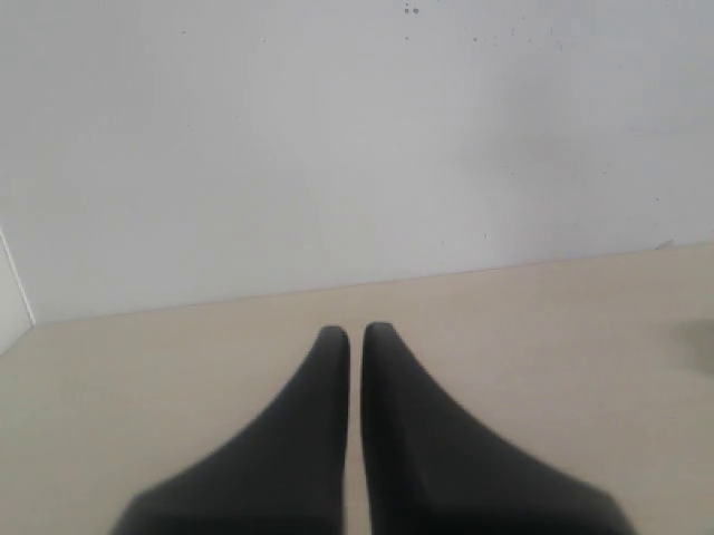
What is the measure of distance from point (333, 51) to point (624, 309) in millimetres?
416

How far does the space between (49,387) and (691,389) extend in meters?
0.60

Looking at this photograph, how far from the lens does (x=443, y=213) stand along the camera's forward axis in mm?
680

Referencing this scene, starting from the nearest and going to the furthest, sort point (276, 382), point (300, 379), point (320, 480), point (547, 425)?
point (320, 480) < point (300, 379) < point (547, 425) < point (276, 382)

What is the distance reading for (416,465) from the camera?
0.210ft

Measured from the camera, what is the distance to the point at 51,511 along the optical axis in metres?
0.41

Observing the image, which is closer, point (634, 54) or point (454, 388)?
point (454, 388)

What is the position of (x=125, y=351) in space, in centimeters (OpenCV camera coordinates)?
(-26.0, 12.3, 62.7)

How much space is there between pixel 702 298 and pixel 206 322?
55.1 centimetres

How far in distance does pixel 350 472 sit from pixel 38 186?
51.8 cm

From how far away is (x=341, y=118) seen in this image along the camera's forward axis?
638mm

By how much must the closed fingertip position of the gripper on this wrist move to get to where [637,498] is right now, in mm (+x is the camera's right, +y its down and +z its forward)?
(179, 132, 235)

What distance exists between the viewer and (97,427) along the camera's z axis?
49.7 centimetres

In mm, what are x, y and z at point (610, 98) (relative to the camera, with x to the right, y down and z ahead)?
(290, -164, 628)

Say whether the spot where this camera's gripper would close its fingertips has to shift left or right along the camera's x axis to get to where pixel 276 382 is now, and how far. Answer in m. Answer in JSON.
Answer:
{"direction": "left", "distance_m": 0.077}

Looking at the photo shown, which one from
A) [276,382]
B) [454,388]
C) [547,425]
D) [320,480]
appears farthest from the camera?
[276,382]

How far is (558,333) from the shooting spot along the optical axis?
1.796ft

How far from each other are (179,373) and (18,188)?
32.0cm

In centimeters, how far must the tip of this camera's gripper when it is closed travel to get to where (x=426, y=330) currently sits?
47.5

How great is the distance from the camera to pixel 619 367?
0.48 meters

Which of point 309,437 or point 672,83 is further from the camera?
point 672,83

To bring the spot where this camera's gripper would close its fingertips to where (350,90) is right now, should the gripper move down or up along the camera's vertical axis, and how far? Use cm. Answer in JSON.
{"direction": "up", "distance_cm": 20.5}

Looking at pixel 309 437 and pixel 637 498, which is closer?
pixel 309 437

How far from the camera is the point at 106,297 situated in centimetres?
72.5

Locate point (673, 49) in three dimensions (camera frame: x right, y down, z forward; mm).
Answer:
(349, -212, 608)

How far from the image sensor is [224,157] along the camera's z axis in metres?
0.66

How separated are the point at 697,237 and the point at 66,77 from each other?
77.5cm
